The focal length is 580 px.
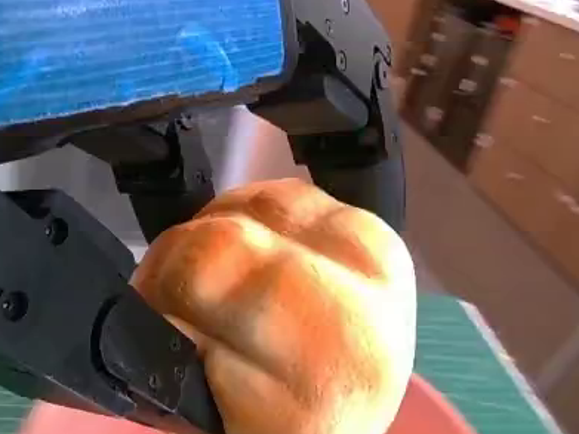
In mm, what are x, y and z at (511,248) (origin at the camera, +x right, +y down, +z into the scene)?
(870, 120, 2285)

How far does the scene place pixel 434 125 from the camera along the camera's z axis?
3176mm

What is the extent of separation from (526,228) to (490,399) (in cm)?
207.4

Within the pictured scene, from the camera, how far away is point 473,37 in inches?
114.15

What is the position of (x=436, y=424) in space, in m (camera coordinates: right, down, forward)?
(0.070, 0.098, 0.281)

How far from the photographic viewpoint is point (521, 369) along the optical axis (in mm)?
1628

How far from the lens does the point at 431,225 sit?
2.306 m

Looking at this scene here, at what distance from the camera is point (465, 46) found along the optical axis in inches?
116.12

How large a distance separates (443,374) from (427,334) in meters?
0.048

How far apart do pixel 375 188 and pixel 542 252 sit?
2.318m

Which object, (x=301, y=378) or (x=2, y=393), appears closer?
(x=301, y=378)

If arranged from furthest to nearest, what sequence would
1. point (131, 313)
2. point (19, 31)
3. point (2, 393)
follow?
point (2, 393), point (131, 313), point (19, 31)

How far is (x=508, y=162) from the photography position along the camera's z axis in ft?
8.156

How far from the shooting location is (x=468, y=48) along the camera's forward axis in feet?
9.579

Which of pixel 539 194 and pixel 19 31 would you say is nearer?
pixel 19 31

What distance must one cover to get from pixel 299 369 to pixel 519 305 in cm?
197.5

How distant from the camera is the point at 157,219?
15.2 cm

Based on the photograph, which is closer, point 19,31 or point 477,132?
point 19,31

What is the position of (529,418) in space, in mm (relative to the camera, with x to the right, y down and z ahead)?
(176, 148, 434)

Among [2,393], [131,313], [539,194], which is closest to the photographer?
[131,313]

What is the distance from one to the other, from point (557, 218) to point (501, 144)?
0.483 m

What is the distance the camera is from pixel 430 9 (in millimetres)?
3327

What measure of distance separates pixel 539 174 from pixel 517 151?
0.174 metres
